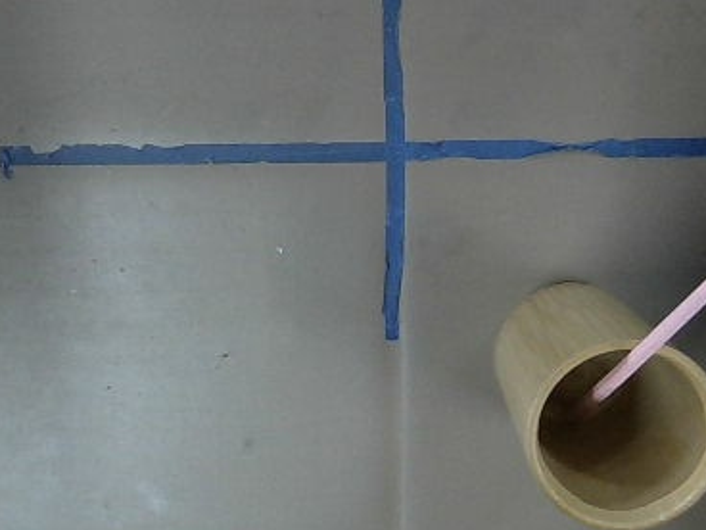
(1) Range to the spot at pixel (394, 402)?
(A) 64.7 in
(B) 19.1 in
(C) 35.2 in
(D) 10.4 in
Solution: B
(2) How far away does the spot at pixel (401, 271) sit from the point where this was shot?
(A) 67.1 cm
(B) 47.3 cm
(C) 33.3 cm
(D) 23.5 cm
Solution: B
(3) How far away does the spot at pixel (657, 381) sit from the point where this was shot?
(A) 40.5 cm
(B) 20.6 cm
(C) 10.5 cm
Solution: A
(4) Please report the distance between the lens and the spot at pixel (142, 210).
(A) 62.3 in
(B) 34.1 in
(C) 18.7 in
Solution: C
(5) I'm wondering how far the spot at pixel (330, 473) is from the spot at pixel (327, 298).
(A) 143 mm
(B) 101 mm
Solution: B
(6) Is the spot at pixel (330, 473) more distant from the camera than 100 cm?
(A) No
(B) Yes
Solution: A
